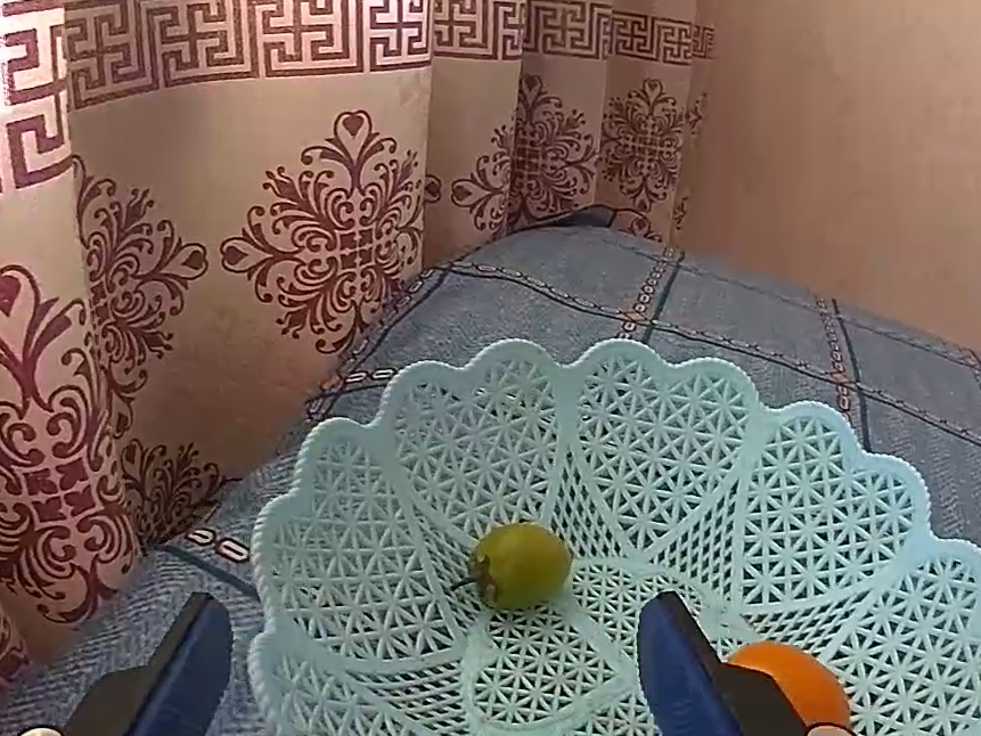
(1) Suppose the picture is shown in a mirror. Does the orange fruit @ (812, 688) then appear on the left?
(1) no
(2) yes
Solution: 2
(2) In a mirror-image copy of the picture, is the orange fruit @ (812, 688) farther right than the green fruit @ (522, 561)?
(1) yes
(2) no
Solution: 2
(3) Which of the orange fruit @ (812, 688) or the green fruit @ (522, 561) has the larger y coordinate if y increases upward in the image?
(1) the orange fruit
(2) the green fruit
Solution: 2
